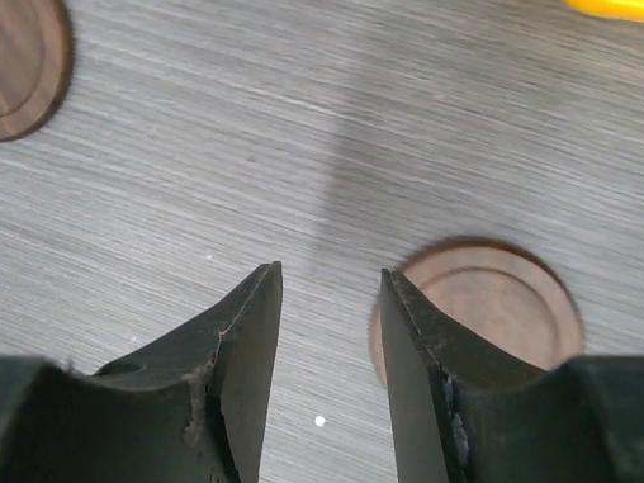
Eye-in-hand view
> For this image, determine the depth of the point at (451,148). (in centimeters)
approximately 20.3 centimeters
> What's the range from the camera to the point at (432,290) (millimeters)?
approximately 217 millimeters
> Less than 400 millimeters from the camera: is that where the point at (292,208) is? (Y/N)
Y
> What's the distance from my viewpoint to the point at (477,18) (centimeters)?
approximately 19.0 centimeters
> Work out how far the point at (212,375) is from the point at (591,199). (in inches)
approximately 7.0 inches
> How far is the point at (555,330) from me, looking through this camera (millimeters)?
approximately 211 millimeters
